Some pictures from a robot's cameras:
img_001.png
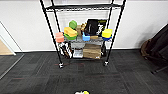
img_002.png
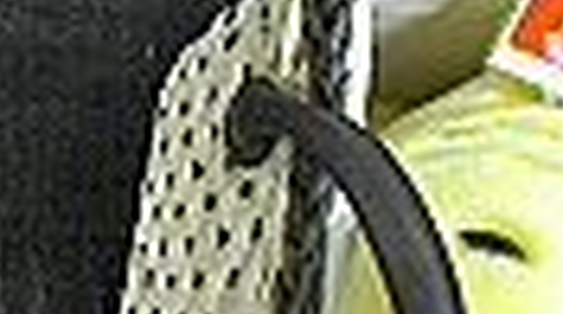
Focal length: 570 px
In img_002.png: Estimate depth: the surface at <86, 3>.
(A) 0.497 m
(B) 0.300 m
(B) 0.300 m
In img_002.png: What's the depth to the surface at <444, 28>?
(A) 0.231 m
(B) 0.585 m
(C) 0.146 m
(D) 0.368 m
(A) 0.231 m
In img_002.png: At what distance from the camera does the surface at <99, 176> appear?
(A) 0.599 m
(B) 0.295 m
(B) 0.295 m
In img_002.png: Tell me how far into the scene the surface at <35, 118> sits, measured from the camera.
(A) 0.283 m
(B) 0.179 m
(A) 0.283 m
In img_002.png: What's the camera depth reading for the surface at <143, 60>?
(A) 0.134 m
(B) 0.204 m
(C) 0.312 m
(C) 0.312 m
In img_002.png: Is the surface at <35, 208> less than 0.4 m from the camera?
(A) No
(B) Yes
(B) Yes
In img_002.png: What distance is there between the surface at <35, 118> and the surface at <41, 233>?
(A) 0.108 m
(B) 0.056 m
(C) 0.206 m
(B) 0.056 m
